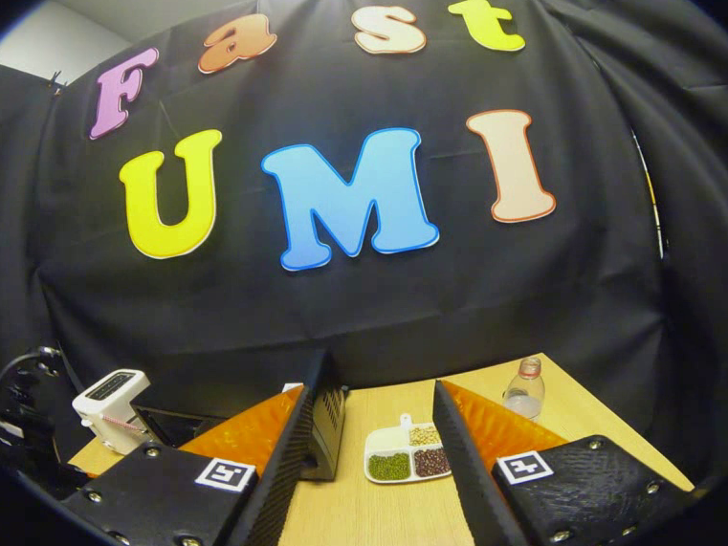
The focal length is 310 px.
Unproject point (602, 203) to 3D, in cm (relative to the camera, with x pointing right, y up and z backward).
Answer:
(59.6, 19.0, -57.8)

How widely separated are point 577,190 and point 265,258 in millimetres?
743

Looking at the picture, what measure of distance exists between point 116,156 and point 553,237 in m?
1.128

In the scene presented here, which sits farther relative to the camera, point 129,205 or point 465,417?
point 129,205

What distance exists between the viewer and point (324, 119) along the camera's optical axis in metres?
0.568

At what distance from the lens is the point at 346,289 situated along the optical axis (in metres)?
0.628

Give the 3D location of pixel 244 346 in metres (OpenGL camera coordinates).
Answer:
(-0.275, -0.195, -0.654)

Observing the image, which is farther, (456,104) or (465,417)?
(456,104)

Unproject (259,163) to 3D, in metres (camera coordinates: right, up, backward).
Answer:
(-0.221, 0.261, -0.583)

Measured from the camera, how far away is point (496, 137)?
0.569 metres

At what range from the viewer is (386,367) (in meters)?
0.664

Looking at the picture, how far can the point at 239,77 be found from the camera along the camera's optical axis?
1.801 ft

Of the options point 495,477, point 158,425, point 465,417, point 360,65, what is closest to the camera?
point 495,477

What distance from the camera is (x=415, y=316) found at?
639 millimetres

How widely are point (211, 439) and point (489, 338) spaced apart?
665 mm

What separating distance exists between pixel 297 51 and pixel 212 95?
0.239 m

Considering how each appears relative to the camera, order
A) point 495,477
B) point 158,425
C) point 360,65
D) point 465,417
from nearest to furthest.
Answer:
point 495,477, point 465,417, point 158,425, point 360,65

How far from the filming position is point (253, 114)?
56.4 centimetres

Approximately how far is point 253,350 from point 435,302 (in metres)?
0.428

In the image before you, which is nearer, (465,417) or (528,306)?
(465,417)

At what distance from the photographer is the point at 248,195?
59.6 cm

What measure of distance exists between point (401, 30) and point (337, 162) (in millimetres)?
468

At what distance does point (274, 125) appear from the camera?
0.570 m
